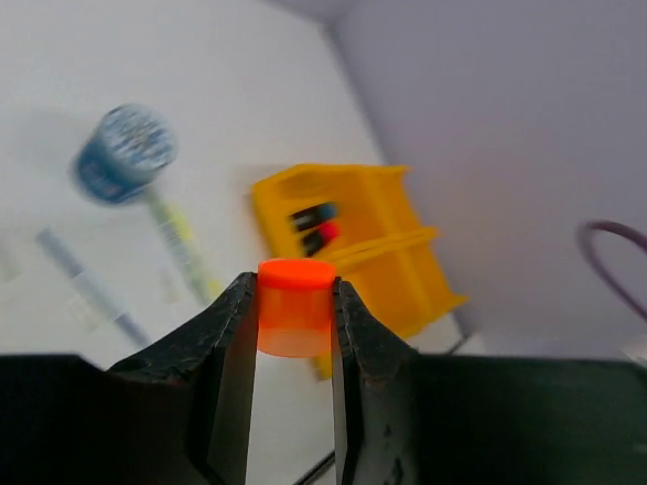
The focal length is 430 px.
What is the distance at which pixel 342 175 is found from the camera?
57.7 cm

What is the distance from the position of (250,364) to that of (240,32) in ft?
2.023

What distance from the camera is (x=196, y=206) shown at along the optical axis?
1.488ft

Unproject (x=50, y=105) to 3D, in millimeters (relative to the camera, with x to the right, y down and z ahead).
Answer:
(-244, -122, 376)

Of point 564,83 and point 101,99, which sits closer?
point 101,99

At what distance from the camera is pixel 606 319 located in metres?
0.708

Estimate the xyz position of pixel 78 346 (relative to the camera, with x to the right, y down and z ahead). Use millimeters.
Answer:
(-187, 80, 324)

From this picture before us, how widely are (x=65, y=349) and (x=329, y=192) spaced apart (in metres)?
0.398

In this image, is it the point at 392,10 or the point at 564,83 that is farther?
the point at 392,10

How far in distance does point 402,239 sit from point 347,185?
0.377 ft

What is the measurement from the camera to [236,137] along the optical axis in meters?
0.536

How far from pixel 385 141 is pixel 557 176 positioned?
33.0 centimetres

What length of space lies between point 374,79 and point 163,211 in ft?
2.070

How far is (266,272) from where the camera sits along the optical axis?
132mm

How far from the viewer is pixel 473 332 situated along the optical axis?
84.4 cm

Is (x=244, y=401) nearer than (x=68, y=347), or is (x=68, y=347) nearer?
(x=244, y=401)

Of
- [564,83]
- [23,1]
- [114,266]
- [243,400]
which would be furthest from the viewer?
[564,83]

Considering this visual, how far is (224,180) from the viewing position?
1.629ft

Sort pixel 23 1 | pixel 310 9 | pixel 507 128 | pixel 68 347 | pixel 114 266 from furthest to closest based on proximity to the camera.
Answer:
pixel 310 9 > pixel 507 128 > pixel 23 1 > pixel 114 266 > pixel 68 347

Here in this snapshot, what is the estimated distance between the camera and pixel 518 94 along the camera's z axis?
744mm

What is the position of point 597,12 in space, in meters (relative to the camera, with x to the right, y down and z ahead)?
(0.419, -0.351, 0.661)

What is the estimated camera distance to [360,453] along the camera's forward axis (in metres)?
0.063

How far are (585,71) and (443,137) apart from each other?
247 mm
